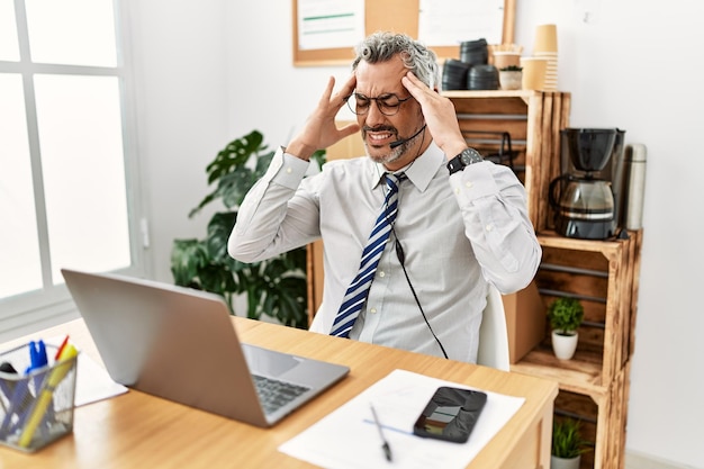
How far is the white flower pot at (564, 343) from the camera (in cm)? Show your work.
Opposite edges: (562, 332), (562, 360)
True size parallel to the image plane ≈ 9.9 cm
Size in the image = 360 - 332 = 28 px
Focal length ≈ 660 px
Distance = focal length · true size / size in the image = 660 · 9.9 / 28 = 233.4 cm
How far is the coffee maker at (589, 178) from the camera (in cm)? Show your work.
Opposite edges: (587, 128), (582, 239)
True size parallel to the image plane ≈ 36.1 cm
Size in the image = √((587 - 582)² + (239 - 128)²) = 111 px
Distance = focal length · true size / size in the image = 660 · 36.1 / 111 = 214.6 cm
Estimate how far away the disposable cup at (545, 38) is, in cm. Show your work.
Opposite edges: (545, 24), (545, 52)
True size parallel to the image plane ≈ 9.5 cm
Size in the image = 52 - 24 = 28 px
Distance = focal length · true size / size in the image = 660 · 9.5 / 28 = 223.9 cm
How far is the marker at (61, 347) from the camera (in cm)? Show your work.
Opposite edges: (68, 335), (54, 359)
True size parallel to the image plane ≈ 4.1 cm
Size in the image = √((68 - 54)² + (359 - 335)²) = 28 px
Distance = focal length · true size / size in the image = 660 · 4.1 / 28 = 96.6 cm
